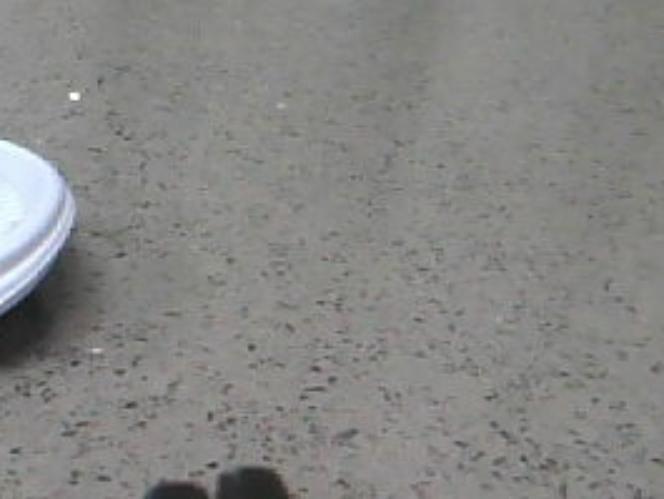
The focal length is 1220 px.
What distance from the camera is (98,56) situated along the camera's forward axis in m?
0.46

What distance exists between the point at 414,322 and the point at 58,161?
0.424 feet

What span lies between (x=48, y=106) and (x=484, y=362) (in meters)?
0.19

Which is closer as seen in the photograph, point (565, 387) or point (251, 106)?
point (565, 387)

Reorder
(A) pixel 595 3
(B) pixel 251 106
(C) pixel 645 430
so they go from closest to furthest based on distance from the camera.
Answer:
(C) pixel 645 430, (B) pixel 251 106, (A) pixel 595 3

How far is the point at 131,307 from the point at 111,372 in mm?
29

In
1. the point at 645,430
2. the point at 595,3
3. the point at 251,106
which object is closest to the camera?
the point at 645,430

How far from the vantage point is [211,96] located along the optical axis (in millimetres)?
436

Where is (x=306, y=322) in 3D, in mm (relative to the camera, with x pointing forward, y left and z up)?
(306, 6, -18)

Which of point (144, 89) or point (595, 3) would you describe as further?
point (595, 3)

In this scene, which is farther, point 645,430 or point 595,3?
point 595,3

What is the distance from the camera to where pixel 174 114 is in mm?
418

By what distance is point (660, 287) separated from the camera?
34.4cm

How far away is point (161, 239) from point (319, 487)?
110mm

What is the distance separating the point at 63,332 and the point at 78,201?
7.0 centimetres

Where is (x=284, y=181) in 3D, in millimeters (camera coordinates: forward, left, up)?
(378, 15, 21)

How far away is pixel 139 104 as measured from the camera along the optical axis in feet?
1.38

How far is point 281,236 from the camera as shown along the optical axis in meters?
0.35

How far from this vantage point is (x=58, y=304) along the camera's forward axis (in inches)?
11.79

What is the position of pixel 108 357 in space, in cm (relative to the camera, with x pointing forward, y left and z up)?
(28.2, 5.2, -2.5)

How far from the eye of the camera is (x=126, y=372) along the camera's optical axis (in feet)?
0.91

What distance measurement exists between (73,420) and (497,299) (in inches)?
4.81

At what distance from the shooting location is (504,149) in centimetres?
42.1
